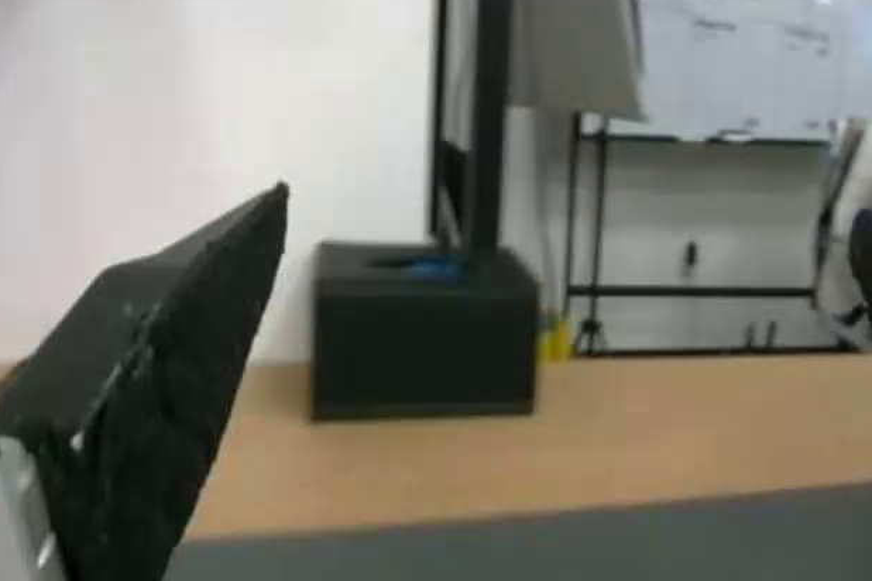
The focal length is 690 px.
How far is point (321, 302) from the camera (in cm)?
57.4
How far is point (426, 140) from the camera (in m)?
0.712
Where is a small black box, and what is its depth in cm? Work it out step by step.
Location: (426, 334)
Edges: (314, 330), (537, 333)
Apparent size = sqrt((537 - 314)^2 + (333 - 330)^2) = 223 px
Physical size ≈ 19.6 cm
Depth = focal length * physical size / apparent size = 690 * 19.6 / 223 = 60.6 cm
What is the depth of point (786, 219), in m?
3.181
